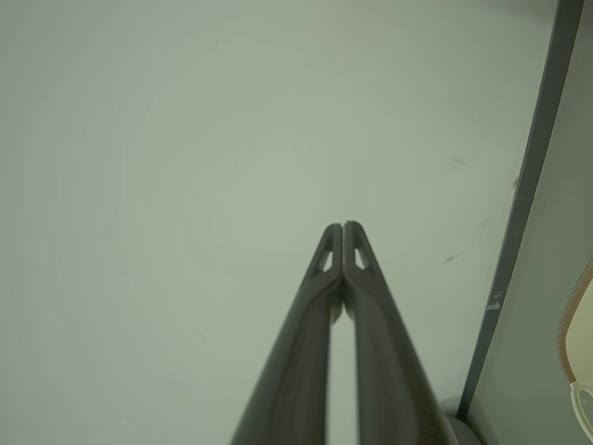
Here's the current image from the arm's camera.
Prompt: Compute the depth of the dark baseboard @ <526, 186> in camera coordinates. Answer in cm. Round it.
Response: 60

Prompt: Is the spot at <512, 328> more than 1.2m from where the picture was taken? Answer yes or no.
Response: no

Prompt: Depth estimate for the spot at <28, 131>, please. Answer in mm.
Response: 524

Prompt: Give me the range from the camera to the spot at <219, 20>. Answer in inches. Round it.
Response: 18

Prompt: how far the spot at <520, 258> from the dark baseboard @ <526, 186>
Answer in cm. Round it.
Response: 20

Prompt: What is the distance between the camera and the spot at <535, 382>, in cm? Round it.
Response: 68

